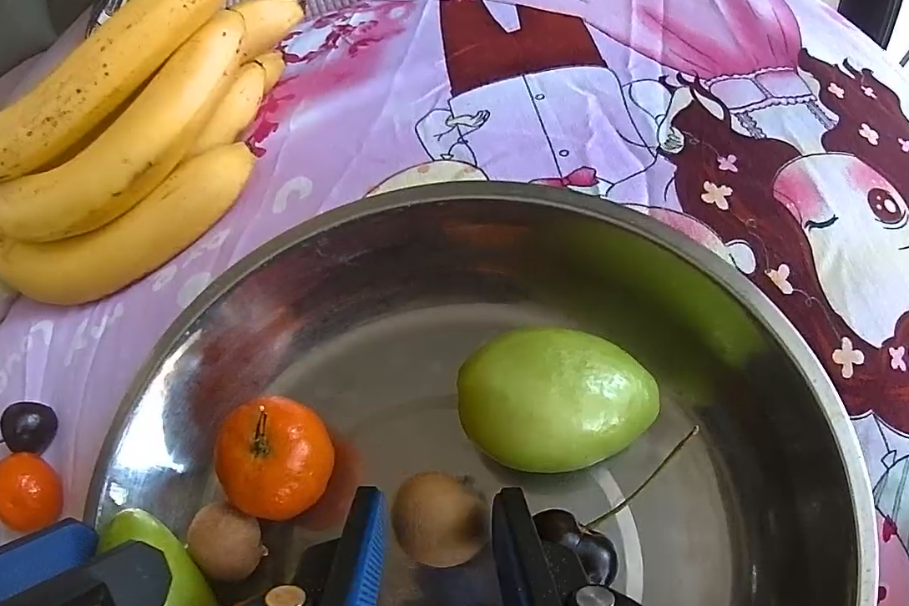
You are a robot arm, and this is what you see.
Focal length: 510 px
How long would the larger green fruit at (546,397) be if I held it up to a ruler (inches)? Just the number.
2.1
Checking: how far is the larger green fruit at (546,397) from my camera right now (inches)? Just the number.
4.8
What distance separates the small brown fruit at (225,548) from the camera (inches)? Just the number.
5.5
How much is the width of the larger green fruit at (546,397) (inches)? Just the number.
1.5
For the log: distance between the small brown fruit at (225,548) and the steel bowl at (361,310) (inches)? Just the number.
3.6
